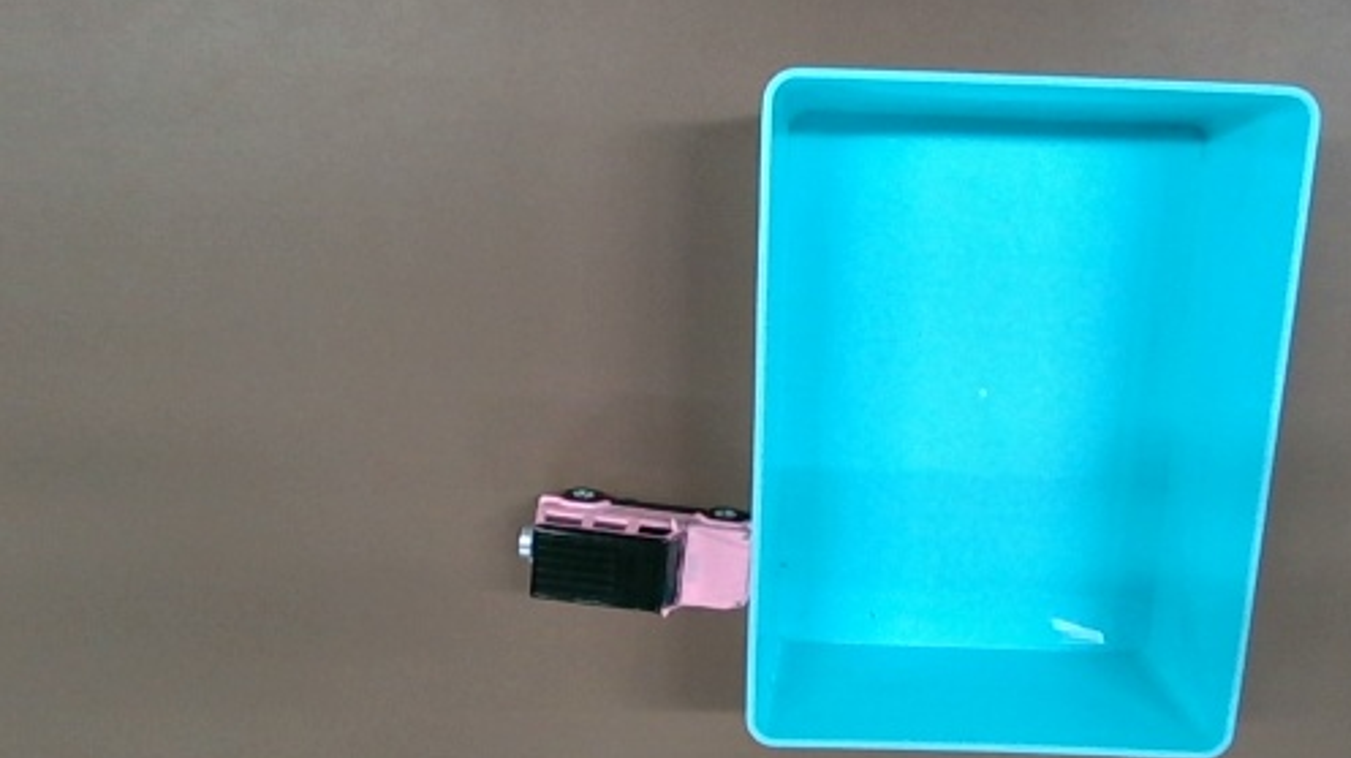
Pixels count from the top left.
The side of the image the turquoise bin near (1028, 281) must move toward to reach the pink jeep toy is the left.
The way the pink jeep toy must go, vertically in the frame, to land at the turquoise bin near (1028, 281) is up.
